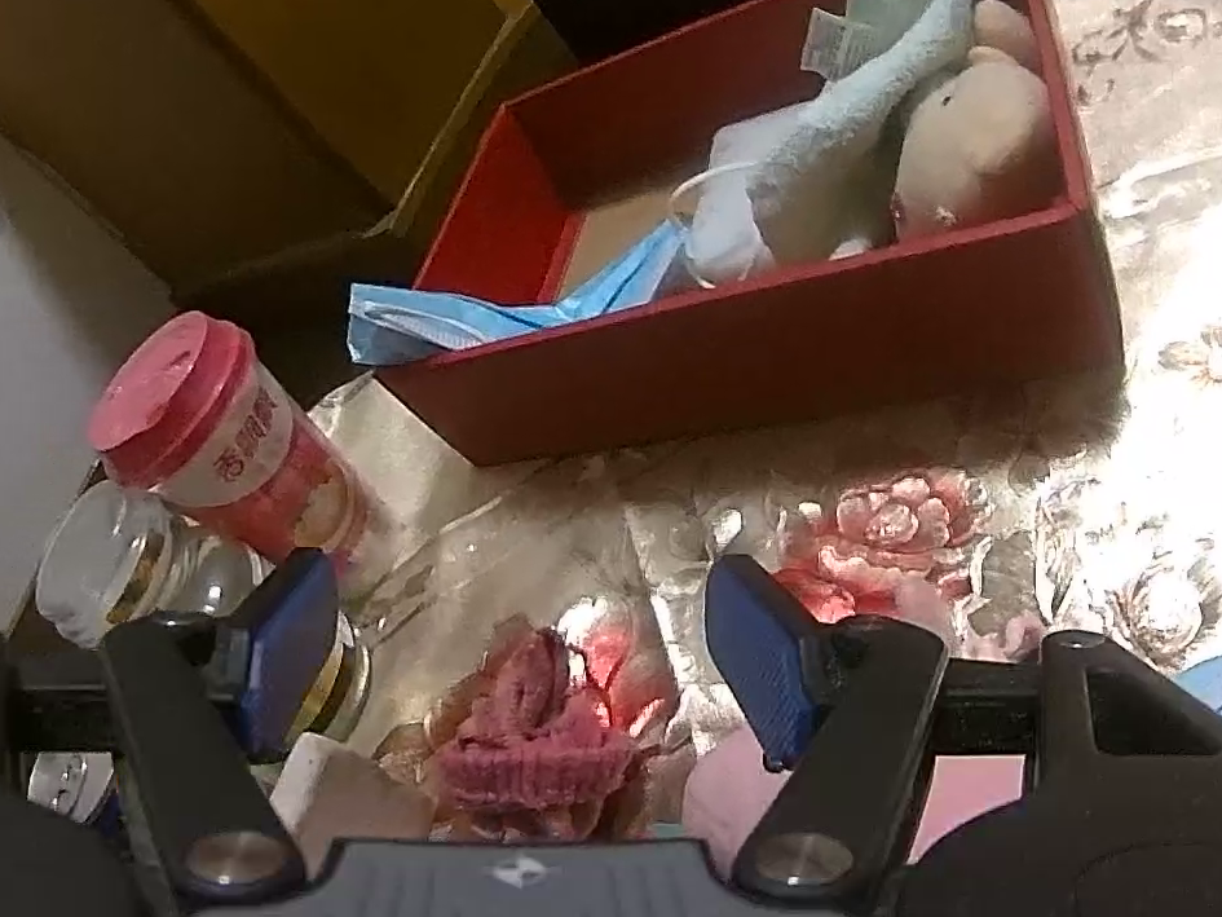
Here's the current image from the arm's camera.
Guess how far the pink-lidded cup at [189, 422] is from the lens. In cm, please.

34.2 centimeters

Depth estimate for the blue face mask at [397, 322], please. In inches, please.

14.6 inches

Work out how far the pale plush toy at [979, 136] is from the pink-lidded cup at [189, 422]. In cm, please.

28.9 centimeters

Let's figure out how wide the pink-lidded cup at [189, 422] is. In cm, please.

6.2 centimeters

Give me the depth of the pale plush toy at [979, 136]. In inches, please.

10.7 inches

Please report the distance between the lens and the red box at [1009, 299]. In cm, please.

25.7 centimeters

